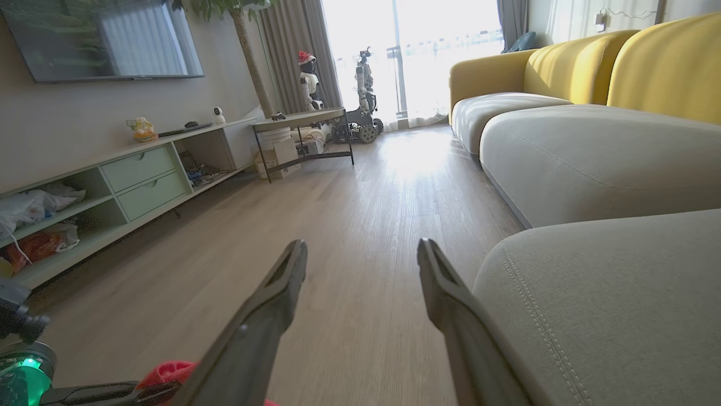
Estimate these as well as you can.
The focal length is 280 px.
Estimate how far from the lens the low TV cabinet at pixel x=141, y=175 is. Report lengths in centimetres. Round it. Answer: 141
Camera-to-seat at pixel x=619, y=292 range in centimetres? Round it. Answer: 28
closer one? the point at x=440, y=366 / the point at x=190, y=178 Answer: point at x=440, y=366
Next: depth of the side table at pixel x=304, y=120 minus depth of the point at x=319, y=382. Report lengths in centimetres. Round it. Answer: 131
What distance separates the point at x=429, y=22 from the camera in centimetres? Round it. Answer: 324
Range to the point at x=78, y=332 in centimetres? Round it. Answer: 89
